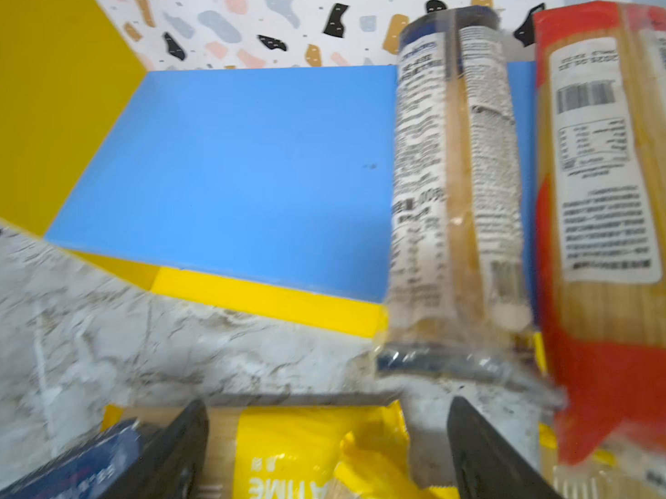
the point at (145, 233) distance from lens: 0.240m.
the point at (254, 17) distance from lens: 0.406m.
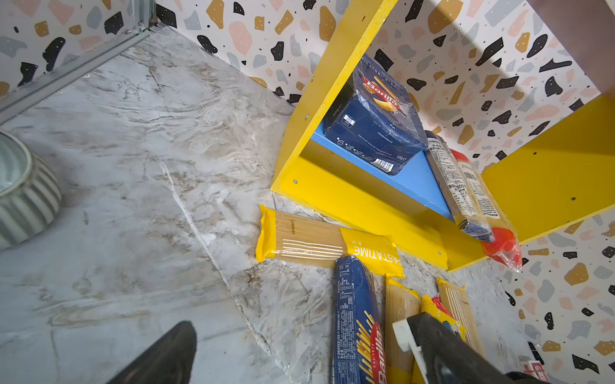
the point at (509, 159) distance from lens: 0.550m.
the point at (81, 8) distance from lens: 0.408m.
